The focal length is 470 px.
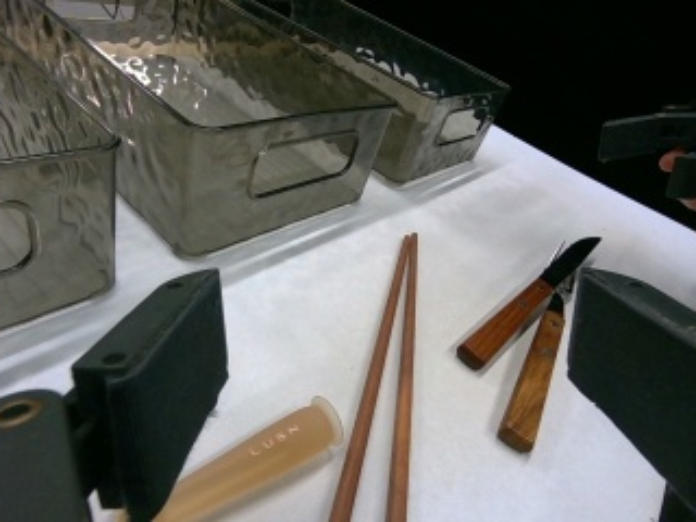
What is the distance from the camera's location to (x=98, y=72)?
0.239 m

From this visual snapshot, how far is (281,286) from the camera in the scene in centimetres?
25.6

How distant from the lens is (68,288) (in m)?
0.198

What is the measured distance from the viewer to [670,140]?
0.300 meters

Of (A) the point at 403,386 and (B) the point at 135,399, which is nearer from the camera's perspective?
(B) the point at 135,399

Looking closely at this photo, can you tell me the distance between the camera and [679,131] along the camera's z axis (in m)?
0.296

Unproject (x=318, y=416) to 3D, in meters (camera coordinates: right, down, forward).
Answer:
(-0.011, 0.061, 0.183)

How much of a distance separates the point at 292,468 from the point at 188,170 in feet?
0.447

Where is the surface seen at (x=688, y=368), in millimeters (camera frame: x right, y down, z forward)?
(51, 16, 69)

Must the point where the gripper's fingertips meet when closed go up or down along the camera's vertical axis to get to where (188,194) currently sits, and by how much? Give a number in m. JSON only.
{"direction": "up", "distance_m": 0.038}

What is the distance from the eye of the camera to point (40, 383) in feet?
0.579

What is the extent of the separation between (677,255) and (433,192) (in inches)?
10.11

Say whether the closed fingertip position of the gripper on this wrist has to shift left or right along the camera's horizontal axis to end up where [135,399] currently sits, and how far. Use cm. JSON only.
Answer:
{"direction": "left", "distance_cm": 4.2}

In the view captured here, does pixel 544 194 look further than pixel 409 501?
Yes

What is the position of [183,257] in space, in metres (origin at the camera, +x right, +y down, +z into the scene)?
(-0.087, -0.002, 0.251)

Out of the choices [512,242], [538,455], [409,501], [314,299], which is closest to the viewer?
[409,501]

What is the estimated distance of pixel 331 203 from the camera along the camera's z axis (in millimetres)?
317

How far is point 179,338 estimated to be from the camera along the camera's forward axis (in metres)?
0.078

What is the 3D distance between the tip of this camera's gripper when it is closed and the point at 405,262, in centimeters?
19.2

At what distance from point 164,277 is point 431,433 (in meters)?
0.149

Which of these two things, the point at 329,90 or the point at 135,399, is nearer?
the point at 135,399

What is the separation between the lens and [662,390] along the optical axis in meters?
0.074

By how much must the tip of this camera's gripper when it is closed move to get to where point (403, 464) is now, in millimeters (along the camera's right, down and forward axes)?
(9, 75, 76)

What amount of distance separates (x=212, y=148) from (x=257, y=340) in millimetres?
90

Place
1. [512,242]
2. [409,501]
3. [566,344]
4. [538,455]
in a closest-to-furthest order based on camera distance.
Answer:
[409,501], [538,455], [566,344], [512,242]

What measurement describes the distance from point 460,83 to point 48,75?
36.8cm

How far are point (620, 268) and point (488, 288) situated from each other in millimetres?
158
